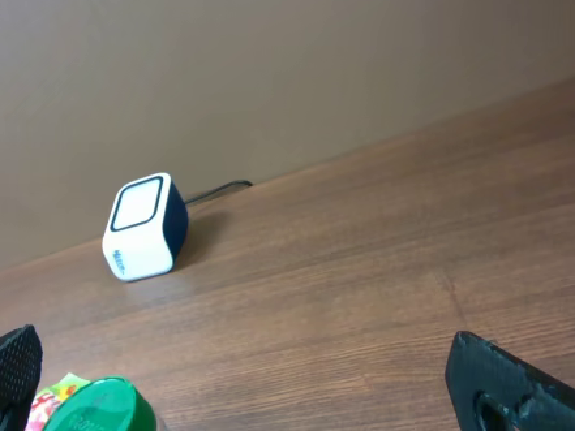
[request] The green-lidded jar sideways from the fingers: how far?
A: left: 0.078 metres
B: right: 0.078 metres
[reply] A
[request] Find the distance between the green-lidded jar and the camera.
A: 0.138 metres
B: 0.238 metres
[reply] B
